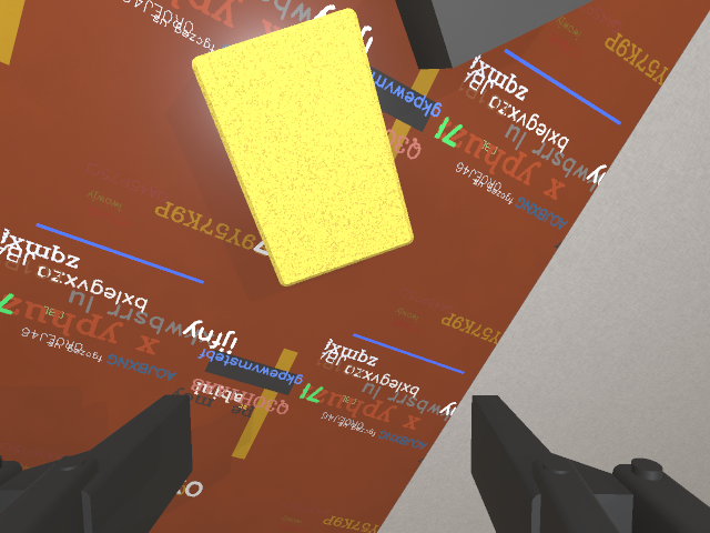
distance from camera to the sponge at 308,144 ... 186 millimetres
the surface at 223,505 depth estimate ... 290 millimetres
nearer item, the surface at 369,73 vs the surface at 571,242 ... The surface at 369,73
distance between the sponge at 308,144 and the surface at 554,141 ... 132 millimetres
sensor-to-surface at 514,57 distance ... 219 millimetres
